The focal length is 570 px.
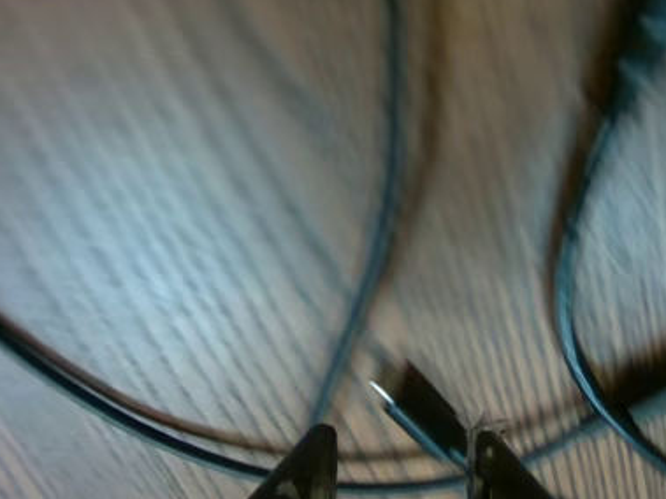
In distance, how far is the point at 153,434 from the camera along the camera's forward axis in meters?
0.166

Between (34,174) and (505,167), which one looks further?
(34,174)

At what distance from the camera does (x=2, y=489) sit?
190mm

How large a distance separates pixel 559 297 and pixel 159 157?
0.099 m

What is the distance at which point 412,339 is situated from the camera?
14.3 cm

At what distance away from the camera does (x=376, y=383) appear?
0.150m

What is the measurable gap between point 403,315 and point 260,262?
0.122ft

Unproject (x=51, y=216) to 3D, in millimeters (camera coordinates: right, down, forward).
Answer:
(-67, -8, 147)

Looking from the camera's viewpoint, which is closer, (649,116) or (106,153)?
(649,116)

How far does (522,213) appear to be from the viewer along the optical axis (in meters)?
0.125

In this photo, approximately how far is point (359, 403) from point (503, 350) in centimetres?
4.2

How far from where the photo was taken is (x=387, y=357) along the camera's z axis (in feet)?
0.481

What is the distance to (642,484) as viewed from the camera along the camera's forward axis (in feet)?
0.488

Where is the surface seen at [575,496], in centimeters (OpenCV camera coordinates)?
(6.9, 7.1, 15.4)

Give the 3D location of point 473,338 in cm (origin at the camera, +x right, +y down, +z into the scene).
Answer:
(3.5, 2.2, 14.0)

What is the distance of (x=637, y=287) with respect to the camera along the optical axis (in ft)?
0.416

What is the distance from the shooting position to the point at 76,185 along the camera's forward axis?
14.3 centimetres

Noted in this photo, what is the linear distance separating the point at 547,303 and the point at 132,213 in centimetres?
10.2

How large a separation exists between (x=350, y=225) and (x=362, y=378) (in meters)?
0.043

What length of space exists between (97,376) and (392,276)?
0.088 meters

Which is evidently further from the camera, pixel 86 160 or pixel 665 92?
pixel 86 160
